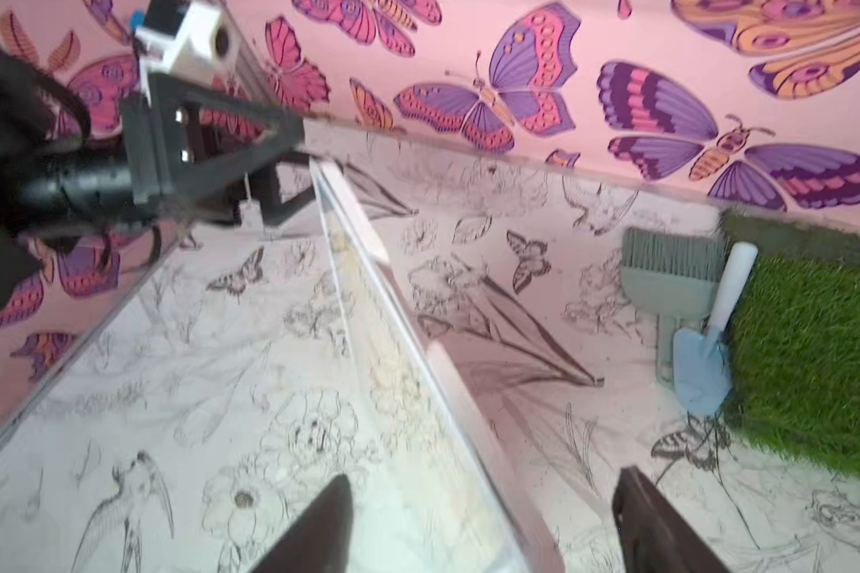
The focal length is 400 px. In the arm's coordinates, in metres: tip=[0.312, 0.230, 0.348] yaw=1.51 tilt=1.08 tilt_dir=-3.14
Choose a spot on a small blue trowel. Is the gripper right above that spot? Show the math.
Small blue trowel: at (701, 363)
Spot straight below the gripper: (504, 517)
Gap right in the picture ≈ 0.195 m
Gap up in the picture ≈ 0.160 m
Picture right, in the arm's axes = (cos(yaw), sin(yaw)) = (cos(1.51), sin(1.51)) = (0.061, 0.998)
Picture up, in the arm's axes = (-sin(yaw), cos(yaw)) = (-0.998, 0.061)
Move = gap right × picture right + gap up × picture up = 0.195 × (0.061, 0.998) + 0.160 × (-0.998, 0.061) = (-0.148, 0.204) m
Goal = tip + move = (0.312, 0.230) + (-0.148, 0.204) = (0.164, 0.434) m
Distance to move = √((-0.148)² + 0.204²) = 0.252 m
Lined up (within 0.02 m)? 0.252 ≥ 0.02, so no
